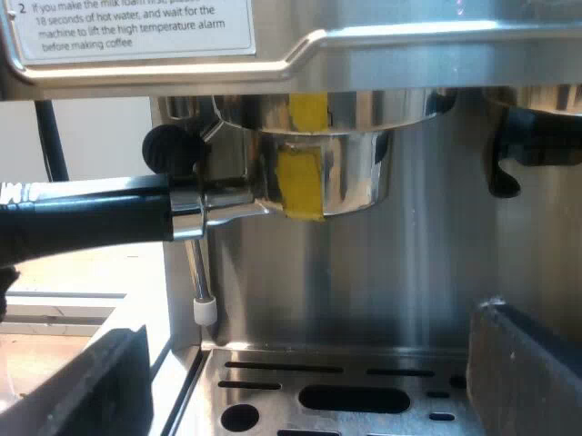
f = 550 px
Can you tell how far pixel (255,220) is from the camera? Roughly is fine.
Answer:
30 cm
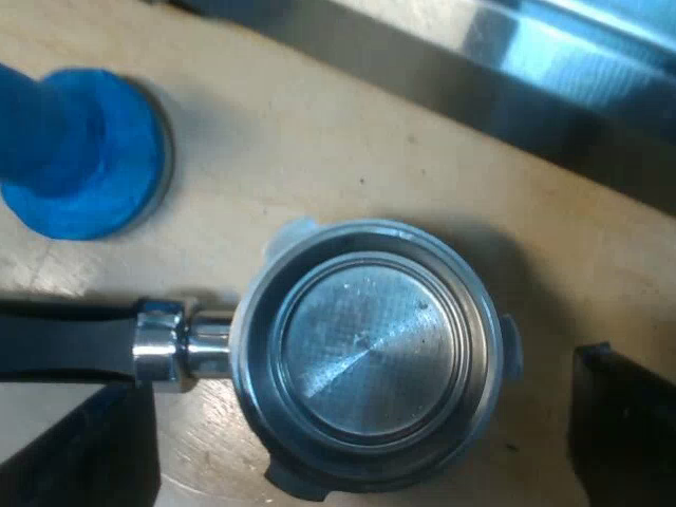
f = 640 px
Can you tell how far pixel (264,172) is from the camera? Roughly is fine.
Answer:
19 cm
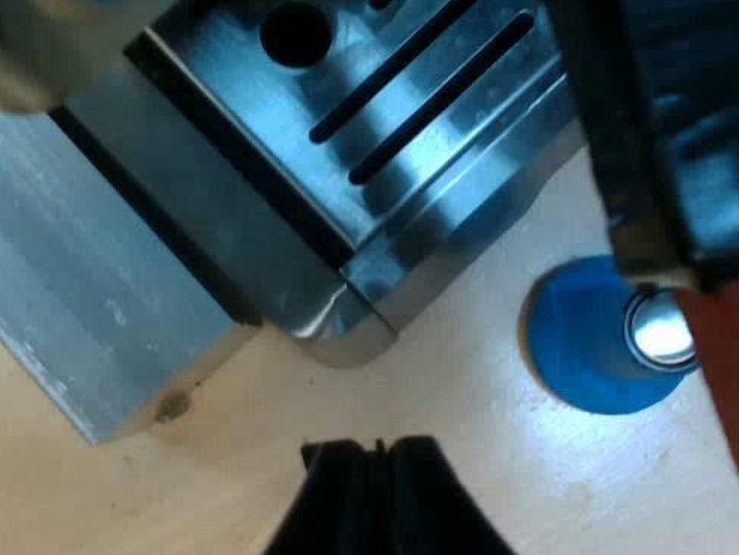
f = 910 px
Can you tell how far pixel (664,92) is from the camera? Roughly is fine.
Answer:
10 cm
